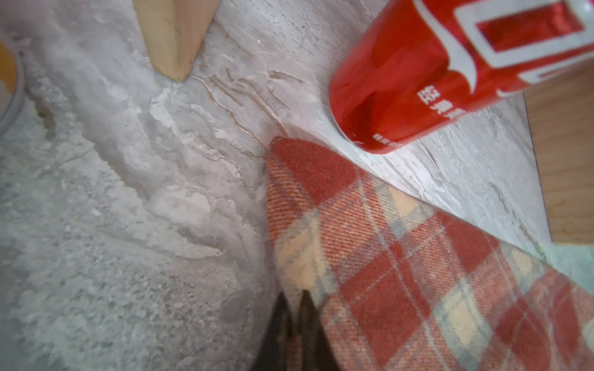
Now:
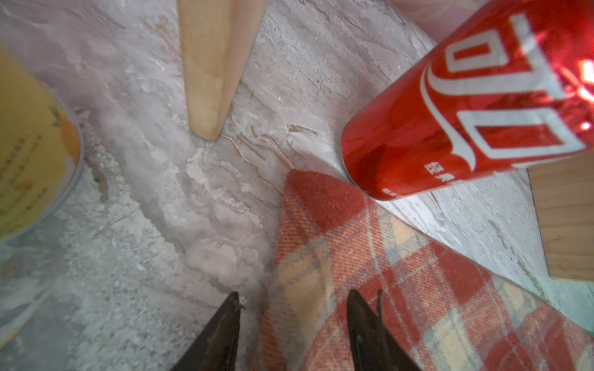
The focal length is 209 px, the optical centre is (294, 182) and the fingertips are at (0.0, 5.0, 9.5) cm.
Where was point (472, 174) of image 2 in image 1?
[472, 98]
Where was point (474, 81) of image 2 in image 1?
out of view
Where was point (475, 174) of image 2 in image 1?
[476, 100]
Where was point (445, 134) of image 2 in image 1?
[441, 46]
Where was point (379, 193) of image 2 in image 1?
[369, 142]
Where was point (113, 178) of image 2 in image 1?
[62, 114]
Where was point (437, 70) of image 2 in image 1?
out of view
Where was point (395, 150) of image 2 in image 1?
[387, 94]
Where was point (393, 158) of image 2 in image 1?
[385, 101]
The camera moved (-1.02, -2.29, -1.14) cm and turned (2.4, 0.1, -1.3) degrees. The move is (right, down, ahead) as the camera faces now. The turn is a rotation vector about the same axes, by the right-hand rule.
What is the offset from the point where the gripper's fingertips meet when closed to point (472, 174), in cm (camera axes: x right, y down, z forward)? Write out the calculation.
Match in image 1: (472, 98)
Lens distortion: small
Without the rotation = (472, 98) rotated by (-2.4, -0.1, 1.3) degrees = (470, 112)
Parallax in y = 112 − 174 = -62 px
Pixels from centre = 112 − 182 = -70 px
Depth = (focal length × move down − pixels from centre × move ahead) ÷ parallax = (209 × (-2.29) − (-70) × (-1.14)) ÷ (-62) = (-478.61 − 79.8) ÷ (-62) = -558.41 ÷ (-62) = 9.0 cm
Right of the camera = (x − centre x) × depth ÷ focal length = (472 − 294) × 9.0 ÷ 209 = 7.7 cm
Down from the camera = (y − centre y) × depth ÷ focal length = (174 − 182) × 9.0 ÷ 209 = -0.3 cm
From the fingertips = (right, down, depth) − fingertips = (7.7, -0.3, 9.0) − (0.0, 5.0, 9.5) = (7.7, -5.3, -0.5) cm
If I closed now, would that point be between the fingertips? no
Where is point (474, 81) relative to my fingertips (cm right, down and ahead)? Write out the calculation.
Match in image 1: out of view, so can't triangulate
Depth ≈ 7.6 cm
Right of the camera ≈ 6.5 cm
Down from the camera ≈ -3.4 cm
From the fingertips = (right, down, depth) − fingertips = (6.5, -3.4, 7.6) − (0.0, 5.0, 9.5) = (6.5, -8.4, -1.9) cm
If I closed now, would that point be between the fingertips? no
